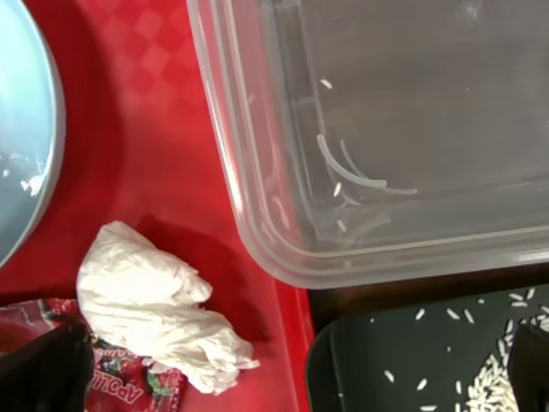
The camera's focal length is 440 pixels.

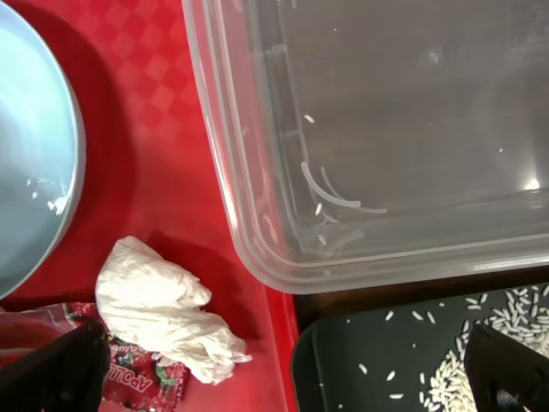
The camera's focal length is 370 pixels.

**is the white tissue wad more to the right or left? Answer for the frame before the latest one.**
Left.

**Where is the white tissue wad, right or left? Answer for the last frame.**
Left.

